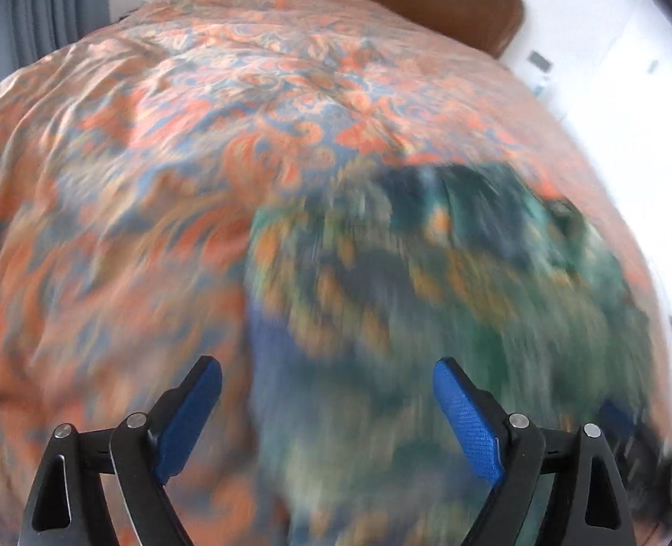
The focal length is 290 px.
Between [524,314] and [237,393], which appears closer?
[237,393]

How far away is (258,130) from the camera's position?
21.1 centimetres

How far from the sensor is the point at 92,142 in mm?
175

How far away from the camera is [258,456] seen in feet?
0.389

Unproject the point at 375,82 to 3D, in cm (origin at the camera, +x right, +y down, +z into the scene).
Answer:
(6.0, -27.7, 35.5)

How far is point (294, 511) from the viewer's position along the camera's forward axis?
0.333 feet

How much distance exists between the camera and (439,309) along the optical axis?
0.156 metres

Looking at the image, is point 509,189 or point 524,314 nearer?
point 524,314

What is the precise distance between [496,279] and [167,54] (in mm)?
520

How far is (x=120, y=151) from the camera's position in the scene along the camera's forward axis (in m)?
0.177

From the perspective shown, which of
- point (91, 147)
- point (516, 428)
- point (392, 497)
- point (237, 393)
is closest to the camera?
point (516, 428)

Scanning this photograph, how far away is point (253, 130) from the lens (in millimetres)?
210

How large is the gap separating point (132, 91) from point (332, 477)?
401 millimetres

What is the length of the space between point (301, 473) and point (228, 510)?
4.4cm

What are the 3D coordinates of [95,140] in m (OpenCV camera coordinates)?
(-0.220, -0.126, 0.177)

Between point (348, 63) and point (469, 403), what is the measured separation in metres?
0.516

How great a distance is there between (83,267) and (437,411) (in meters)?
0.230

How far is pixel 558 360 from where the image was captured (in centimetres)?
16.9

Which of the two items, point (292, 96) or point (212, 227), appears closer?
point (212, 227)

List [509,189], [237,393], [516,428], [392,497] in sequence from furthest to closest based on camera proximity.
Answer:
[509,189]
[237,393]
[392,497]
[516,428]

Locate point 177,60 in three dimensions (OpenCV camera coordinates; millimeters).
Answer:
(-219, -305, 282)

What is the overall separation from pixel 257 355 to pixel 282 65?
0.352 metres

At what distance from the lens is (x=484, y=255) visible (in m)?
0.187
